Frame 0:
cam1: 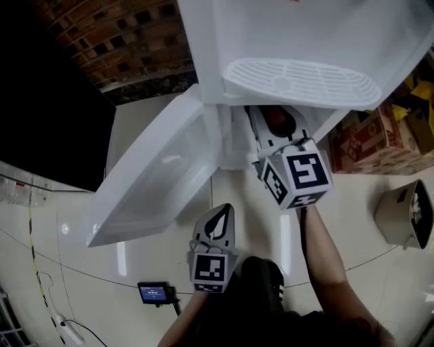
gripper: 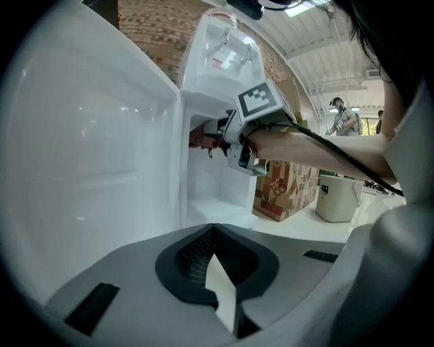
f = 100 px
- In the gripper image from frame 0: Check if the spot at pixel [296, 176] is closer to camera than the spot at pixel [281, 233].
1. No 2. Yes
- 1.
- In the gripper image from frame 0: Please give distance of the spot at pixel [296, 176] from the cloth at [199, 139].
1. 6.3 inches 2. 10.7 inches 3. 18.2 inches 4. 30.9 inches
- 3.
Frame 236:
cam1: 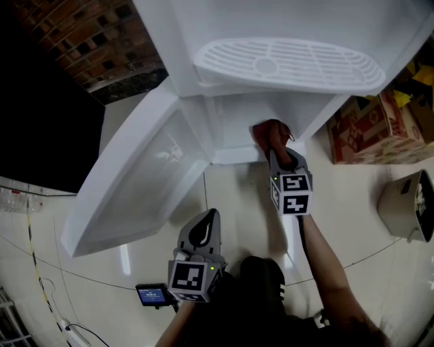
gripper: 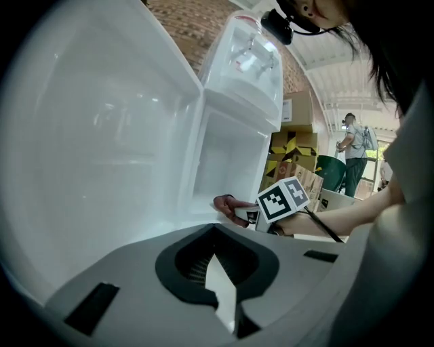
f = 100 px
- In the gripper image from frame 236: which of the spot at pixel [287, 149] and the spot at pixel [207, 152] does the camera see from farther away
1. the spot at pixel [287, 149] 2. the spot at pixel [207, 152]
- 1.
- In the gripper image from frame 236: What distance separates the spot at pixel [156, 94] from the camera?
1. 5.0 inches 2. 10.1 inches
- 1.
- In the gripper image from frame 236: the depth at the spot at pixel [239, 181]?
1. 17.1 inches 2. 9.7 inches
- 1.
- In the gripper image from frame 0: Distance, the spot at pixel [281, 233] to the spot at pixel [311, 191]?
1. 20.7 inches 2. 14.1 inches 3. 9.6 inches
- 1.
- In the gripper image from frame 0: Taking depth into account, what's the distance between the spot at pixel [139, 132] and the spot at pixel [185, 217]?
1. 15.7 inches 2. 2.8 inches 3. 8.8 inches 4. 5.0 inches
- 3.
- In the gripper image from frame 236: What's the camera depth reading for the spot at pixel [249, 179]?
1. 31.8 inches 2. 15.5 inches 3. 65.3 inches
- 2.
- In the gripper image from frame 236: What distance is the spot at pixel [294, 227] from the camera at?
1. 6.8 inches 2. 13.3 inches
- 1.
